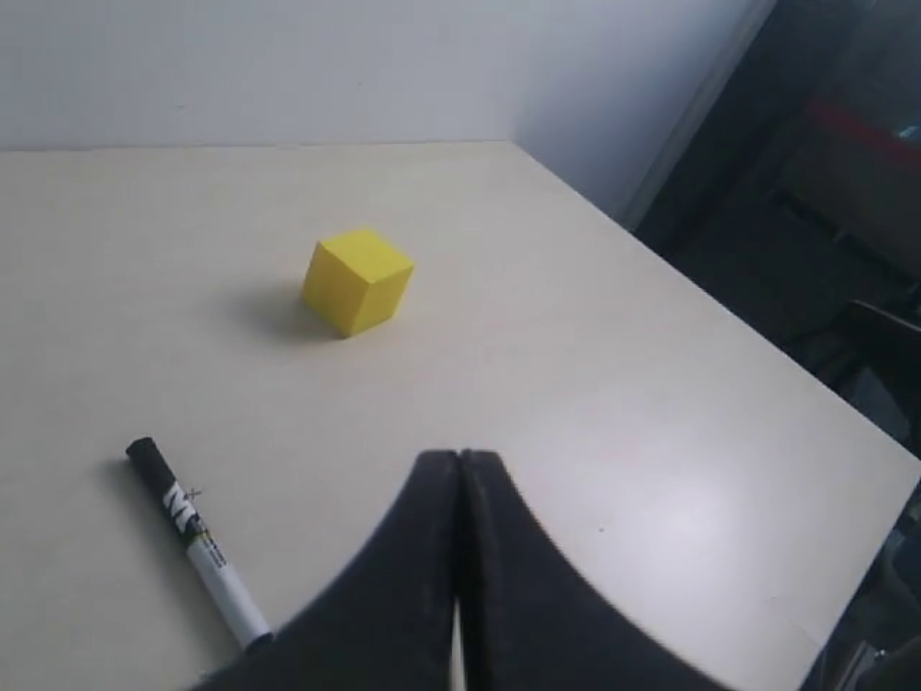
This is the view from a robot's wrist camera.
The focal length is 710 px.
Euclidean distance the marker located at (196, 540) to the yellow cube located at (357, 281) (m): 0.23
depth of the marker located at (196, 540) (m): 0.38
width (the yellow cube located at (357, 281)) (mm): 87
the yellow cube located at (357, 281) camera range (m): 0.54
